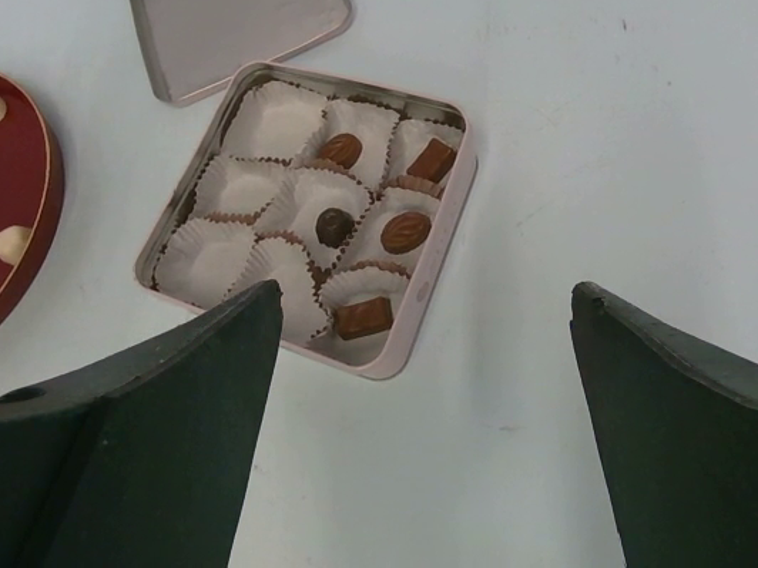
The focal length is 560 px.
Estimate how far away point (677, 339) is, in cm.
10.1
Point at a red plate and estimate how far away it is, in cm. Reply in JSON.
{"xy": [14, 180], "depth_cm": 46.7}
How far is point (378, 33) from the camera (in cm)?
46.4
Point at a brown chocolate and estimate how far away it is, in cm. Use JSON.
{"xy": [432, 162], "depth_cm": 38.4}
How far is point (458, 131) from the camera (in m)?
0.393
